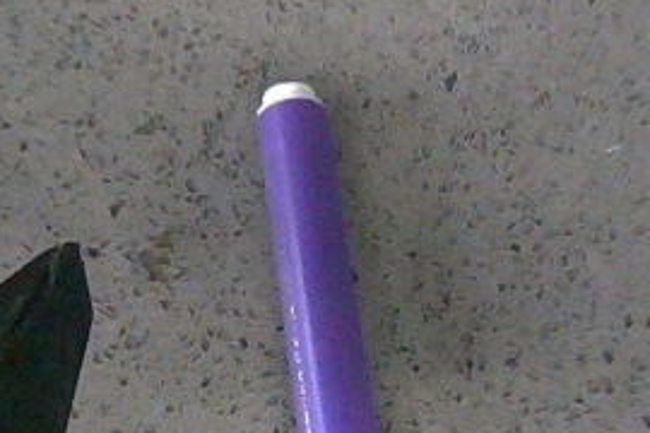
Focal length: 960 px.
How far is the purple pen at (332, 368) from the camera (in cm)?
17.9
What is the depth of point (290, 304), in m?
0.19
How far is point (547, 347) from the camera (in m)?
0.20
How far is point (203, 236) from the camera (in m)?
0.20
